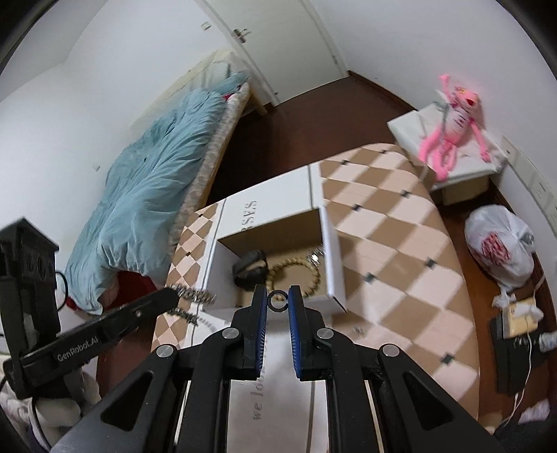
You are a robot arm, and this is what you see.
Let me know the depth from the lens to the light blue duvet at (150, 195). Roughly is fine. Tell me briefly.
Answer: It's about 558 millimeters away.
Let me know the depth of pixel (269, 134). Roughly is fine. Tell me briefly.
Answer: It's about 1722 millimeters away.
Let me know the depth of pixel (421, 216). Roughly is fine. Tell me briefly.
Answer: It's about 256 millimeters away.
